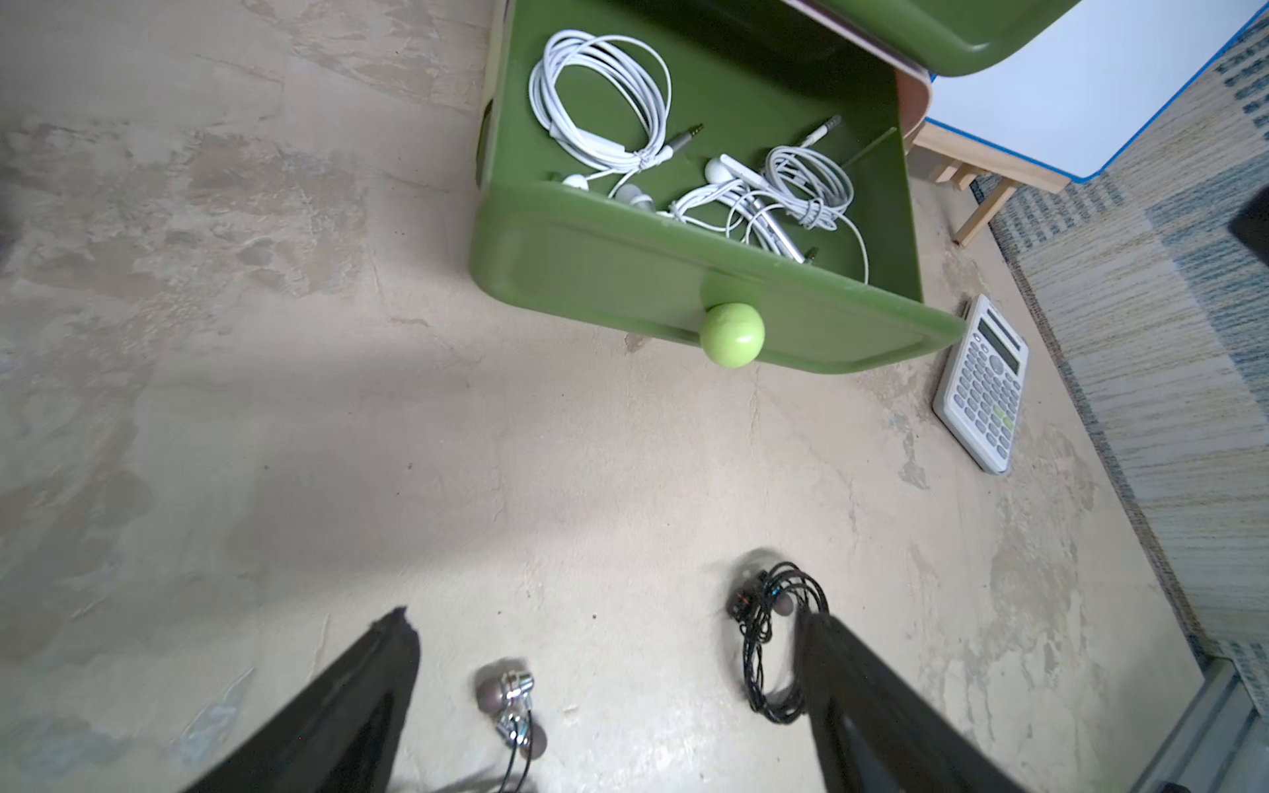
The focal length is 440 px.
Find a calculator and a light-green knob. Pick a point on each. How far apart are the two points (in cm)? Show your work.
Calculator: pixel (980, 389), depth ≈ 38.8 cm
Light-green knob: pixel (733, 334), depth ≈ 15.9 cm
Gap in the image plane ≈ 27.9 cm
Depth gap = 38.8 - 15.9 = 22.9 cm
Total distance = √(gap in the image plane² + depth gap²) = √(27.9² + 22.9²) = 36.1 cm
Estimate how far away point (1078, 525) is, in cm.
41.2
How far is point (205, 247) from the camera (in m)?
0.196
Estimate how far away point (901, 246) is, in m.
0.210
